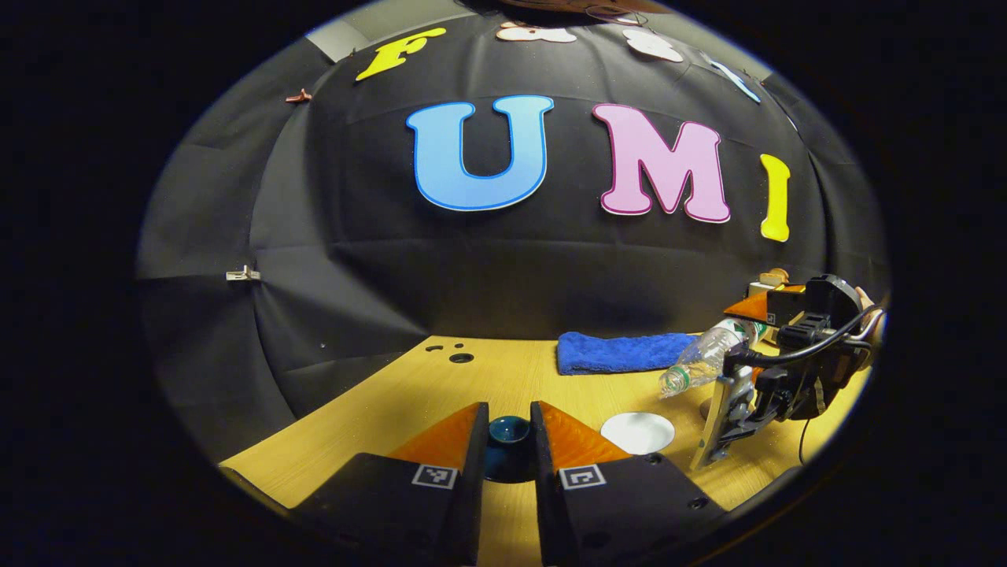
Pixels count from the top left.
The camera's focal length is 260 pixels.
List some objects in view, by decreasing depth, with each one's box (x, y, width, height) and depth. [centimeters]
- blue towel: [557, 332, 141, 43]; 50.0 cm
- blue letter U: [406, 95, 148, 116]; 47.2 cm
- pink letter M: [593, 104, 137, 119]; 40.8 cm
- white plate: [600, 412, 75, 42]; 23.4 cm

